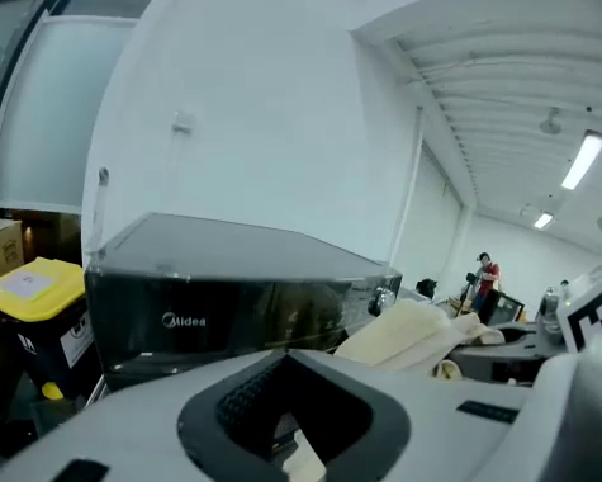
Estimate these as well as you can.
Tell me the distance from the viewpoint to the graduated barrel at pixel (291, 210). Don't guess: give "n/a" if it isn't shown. n/a
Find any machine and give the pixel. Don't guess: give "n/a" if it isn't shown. (233, 293)
